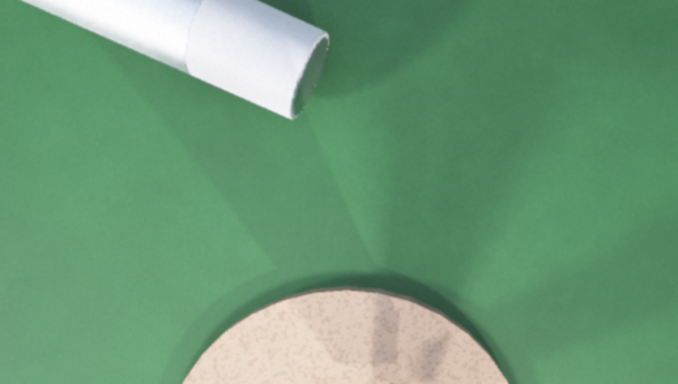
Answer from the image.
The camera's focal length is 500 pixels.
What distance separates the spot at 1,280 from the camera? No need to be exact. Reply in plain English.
It's about 0.14 m away.
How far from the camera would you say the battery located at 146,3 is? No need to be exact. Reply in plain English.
That's 0.11 m.
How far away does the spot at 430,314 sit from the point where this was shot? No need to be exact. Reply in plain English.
Around 0.12 m.
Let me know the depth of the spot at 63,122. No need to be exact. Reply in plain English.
Depth: 0.13 m.
